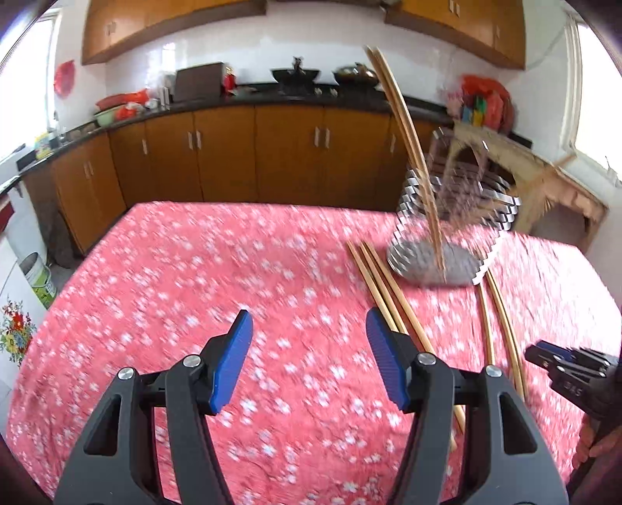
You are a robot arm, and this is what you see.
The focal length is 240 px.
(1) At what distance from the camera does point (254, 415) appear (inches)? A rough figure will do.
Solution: Estimated at 6 inches.
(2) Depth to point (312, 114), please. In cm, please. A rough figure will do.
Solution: The camera is 113 centimeters from point (312, 114).
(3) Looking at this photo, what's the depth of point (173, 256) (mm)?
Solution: About 273 millimeters from the camera.
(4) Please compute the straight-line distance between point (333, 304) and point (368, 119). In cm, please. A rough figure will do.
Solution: 123 centimeters
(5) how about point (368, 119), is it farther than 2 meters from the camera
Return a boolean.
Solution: false
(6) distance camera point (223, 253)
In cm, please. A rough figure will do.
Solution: Depth: 28 centimeters.
